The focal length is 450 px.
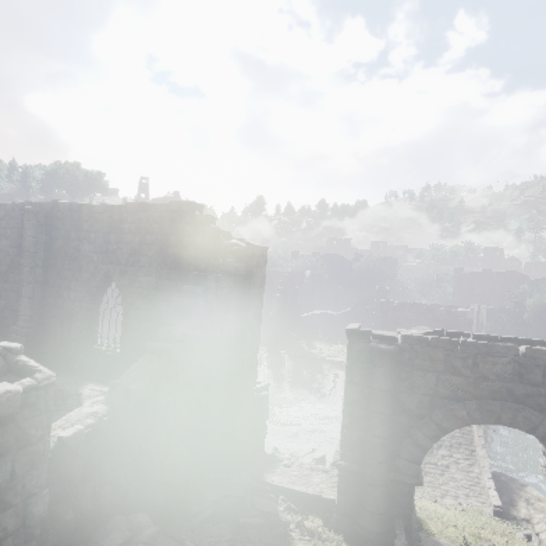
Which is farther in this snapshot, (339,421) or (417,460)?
(339,421)

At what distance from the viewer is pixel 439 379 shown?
12.3 metres

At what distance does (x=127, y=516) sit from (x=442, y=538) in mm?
9347

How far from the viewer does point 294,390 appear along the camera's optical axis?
38509 millimetres

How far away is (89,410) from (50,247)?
11.8m

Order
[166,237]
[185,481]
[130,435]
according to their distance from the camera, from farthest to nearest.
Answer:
1. [166,237]
2. [185,481]
3. [130,435]

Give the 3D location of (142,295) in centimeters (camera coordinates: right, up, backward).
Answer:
(-507, -91, -1656)

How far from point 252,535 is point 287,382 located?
2896 cm

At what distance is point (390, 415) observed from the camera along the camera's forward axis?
1246 centimetres

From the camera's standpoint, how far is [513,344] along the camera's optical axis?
12.1 metres

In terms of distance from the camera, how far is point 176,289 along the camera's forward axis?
16.1 metres

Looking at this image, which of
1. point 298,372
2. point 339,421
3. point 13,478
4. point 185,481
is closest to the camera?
point 13,478

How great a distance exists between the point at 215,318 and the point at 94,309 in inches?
277

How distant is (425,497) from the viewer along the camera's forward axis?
64.0 ft

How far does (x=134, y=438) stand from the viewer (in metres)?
9.83

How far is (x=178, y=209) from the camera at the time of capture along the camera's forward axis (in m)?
16.1

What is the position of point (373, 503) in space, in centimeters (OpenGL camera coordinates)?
(258, -615, -1228)

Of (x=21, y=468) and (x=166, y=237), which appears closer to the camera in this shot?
(x=21, y=468)

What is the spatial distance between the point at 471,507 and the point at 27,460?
59.2 ft

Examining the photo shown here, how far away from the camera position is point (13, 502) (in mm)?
6345

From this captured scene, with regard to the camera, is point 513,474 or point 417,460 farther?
point 513,474

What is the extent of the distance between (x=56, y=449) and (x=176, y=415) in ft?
13.8

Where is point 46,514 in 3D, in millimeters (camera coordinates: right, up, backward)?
(-3996, -4260, -7347)
